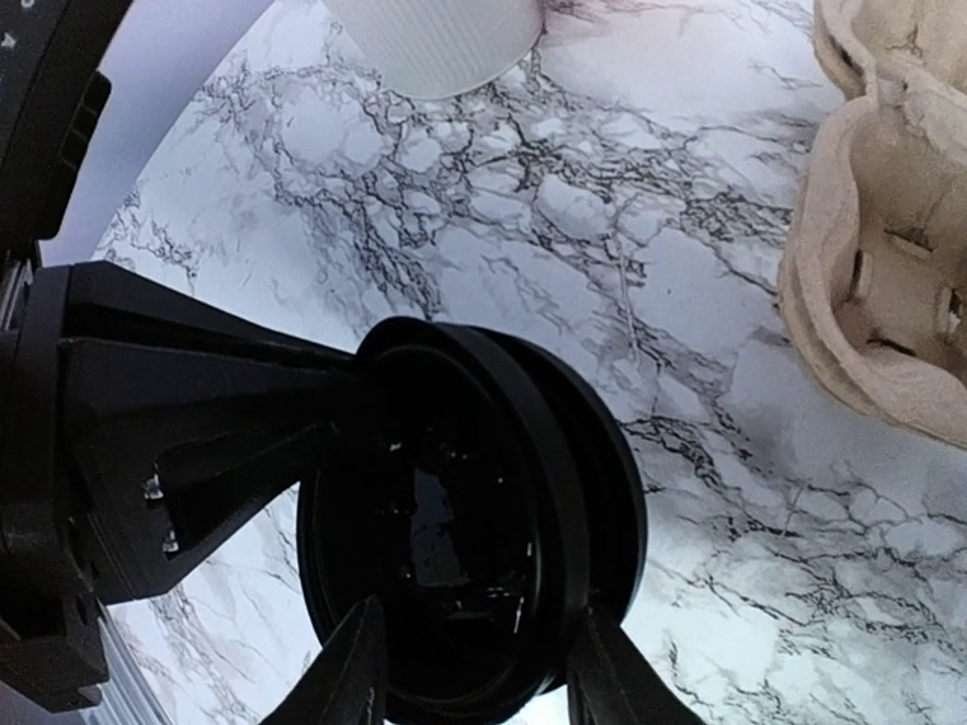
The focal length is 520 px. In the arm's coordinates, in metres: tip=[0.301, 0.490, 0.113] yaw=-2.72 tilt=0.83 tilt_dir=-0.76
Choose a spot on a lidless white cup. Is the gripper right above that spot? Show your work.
Lidless white cup: pixel (434, 49)
Where the gripper would land: (498, 611)
Offset right in the image ≈ -0.042 m
Offset up in the image ≈ 0.237 m
Image right, in the arm's axes = (cos(yaw), sin(yaw)) = (cos(-2.72), sin(-2.72)) = (-0.912, -0.409)
Image up, in the arm's axes = (-sin(yaw), cos(yaw)) = (0.409, -0.912)
Move = offset right · image right + offset up · image up = -0.042 · (-0.912, -0.409) + 0.237 · (0.409, -0.912) = (0.135, -0.199) m
Target = tip + move = (0.301, 0.490) + (0.135, -0.199) = (0.436, 0.291) m
Distance to move = √(0.135² + (-0.199)²) = 0.240 m
Lined up (within 0.02 m)? 0.240 ≥ 0.02, so no
